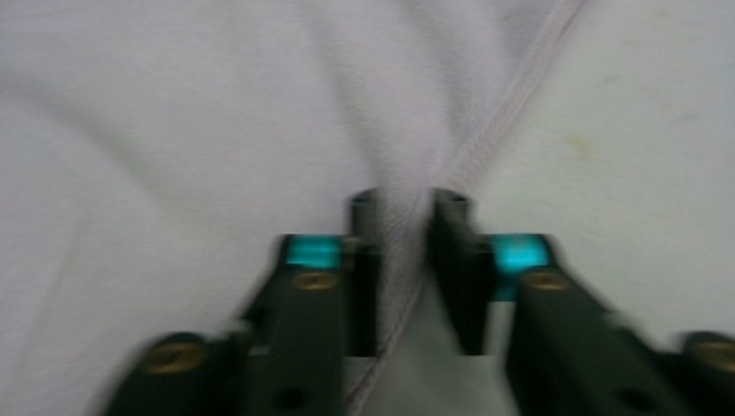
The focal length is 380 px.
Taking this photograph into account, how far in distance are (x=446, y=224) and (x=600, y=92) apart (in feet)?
0.301

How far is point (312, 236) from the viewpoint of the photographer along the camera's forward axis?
0.271 feet

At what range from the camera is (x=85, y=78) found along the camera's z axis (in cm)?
17.1

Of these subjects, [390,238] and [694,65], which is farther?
[694,65]

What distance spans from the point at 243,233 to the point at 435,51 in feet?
0.313

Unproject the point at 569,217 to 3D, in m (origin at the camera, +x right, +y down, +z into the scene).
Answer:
(0.061, 0.003, 0.112)

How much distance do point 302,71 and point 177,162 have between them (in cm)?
6.0

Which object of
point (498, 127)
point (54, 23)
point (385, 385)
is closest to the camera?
point (385, 385)

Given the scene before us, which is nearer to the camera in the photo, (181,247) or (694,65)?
(181,247)

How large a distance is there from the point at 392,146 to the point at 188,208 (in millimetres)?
66

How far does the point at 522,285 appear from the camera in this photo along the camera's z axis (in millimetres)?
66

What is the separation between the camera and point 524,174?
12.1 cm

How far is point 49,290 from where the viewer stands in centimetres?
10.5

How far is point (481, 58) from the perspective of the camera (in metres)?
0.135

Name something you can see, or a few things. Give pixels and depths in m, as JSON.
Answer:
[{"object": "towel", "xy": [174, 111], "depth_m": 0.151}]

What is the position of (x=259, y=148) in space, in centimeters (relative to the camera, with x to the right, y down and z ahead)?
(-3.7, -2.0, 13.0)

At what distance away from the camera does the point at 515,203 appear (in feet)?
0.382

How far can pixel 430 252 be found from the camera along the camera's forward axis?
94 mm
